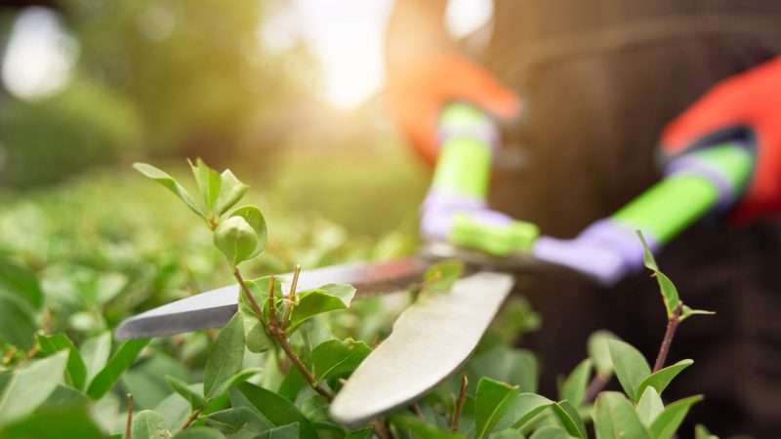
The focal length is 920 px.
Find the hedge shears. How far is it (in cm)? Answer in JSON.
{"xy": [482, 259], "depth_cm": 59.2}
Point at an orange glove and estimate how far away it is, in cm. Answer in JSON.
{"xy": [438, 89], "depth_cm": 82.2}
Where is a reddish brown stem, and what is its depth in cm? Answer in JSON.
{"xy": [281, 335], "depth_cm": 39.4}
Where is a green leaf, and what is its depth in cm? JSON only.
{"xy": [661, 279], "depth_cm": 40.4}
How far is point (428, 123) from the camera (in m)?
0.832
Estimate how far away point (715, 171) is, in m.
0.677
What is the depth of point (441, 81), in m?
0.820
